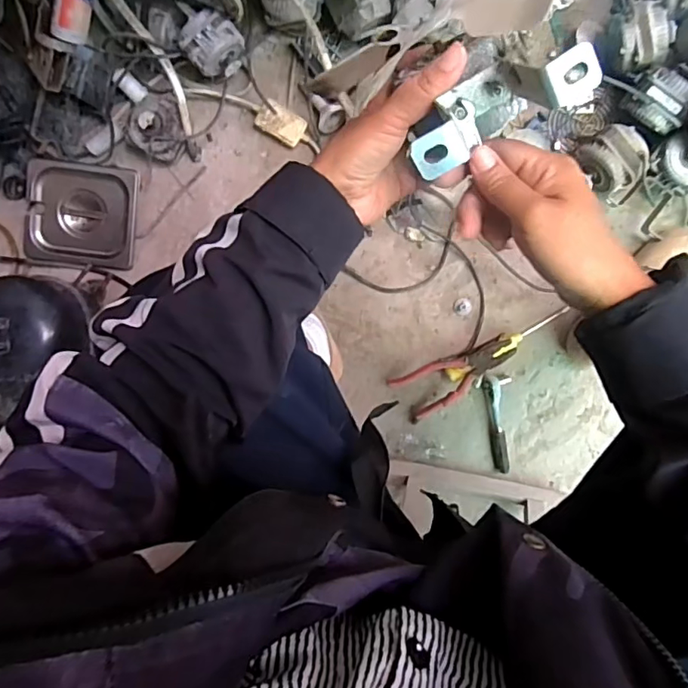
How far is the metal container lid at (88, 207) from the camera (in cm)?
83.5
